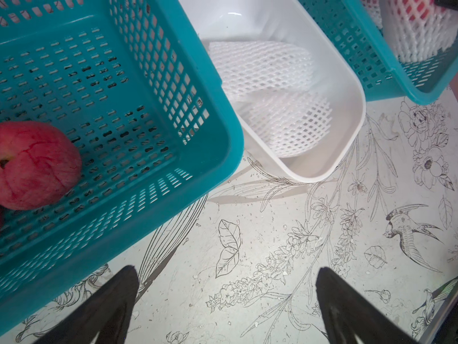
Q: How far is the red apple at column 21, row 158 from the closed-fingertip point along each camera axis (x forward, y right, z down)? Report x, y, z in millimeters, measured from the fingertips.
A: (47, -154, -58)
